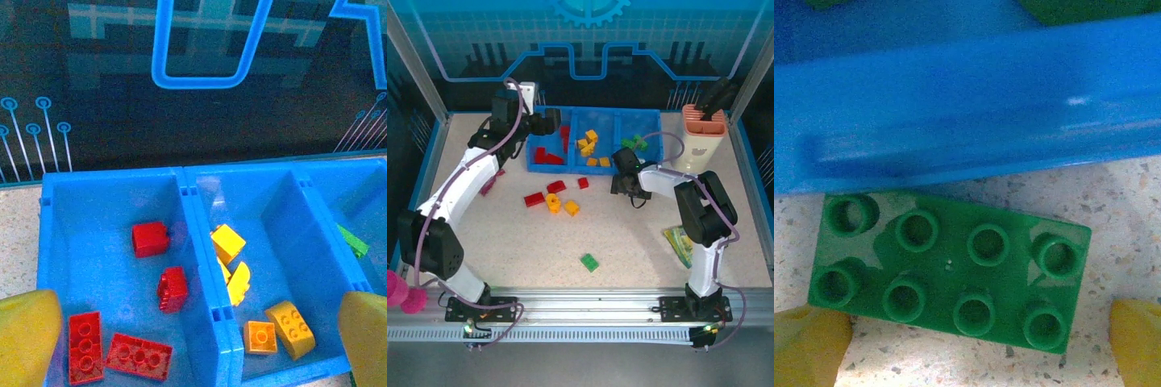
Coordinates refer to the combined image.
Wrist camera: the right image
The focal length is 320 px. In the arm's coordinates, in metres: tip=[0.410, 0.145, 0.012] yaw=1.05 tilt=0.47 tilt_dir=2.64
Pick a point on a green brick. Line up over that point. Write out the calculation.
Green brick: pixel (949, 270)
Where the gripper would land: (976, 313)
Offset right in the image ≈ -0.005 m
Offset up in the image ≈ 0.018 m
Image right, in the arm's axes = (cos(yaw), sin(yaw)) = (cos(1.05), sin(1.05)) = (0.498, 0.867)
Image up, in the arm's axes = (-sin(yaw), cos(yaw)) = (-0.867, 0.498)
Move = offset right * image right + offset up * image up = -0.005 * (0.498, 0.867) + 0.018 * (-0.867, 0.498) = (-0.018, 0.005) m
Target = tip + move = (0.410, 0.145) + (-0.018, 0.005) = (0.392, 0.150) m
Length of the move = sqrt((-0.018)^2 + 0.005^2) = 0.019 m
Already lined up (within 0.02 m)? 0.019 < 0.02, so yes
